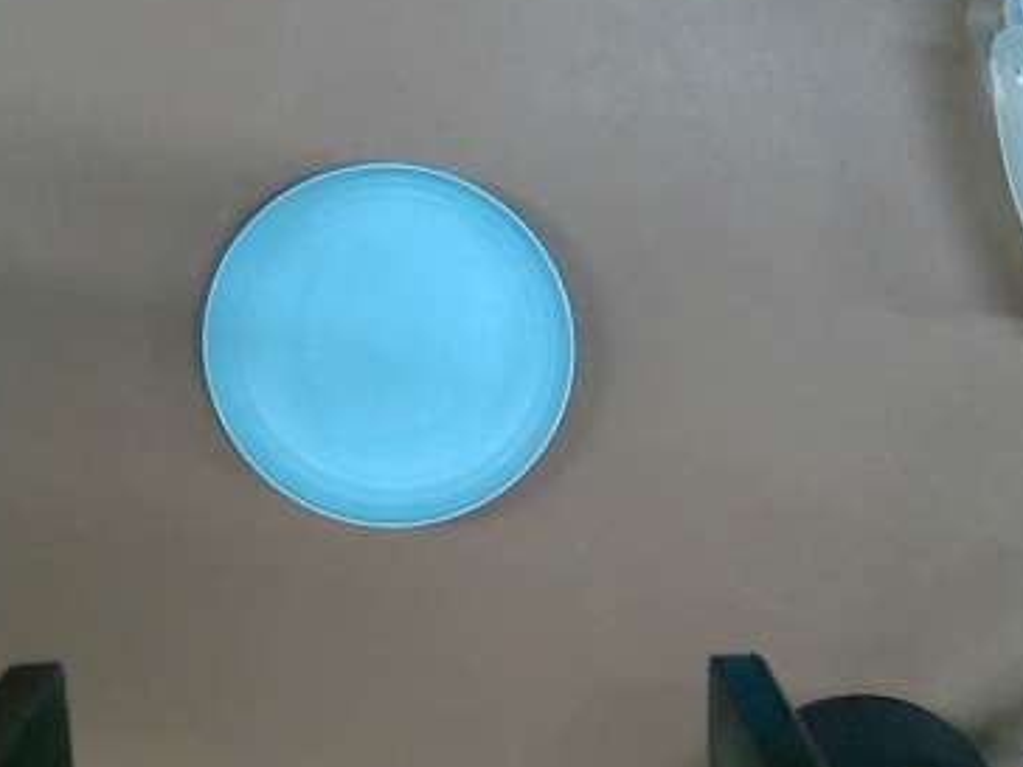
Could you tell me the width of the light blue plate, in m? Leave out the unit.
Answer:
0.203
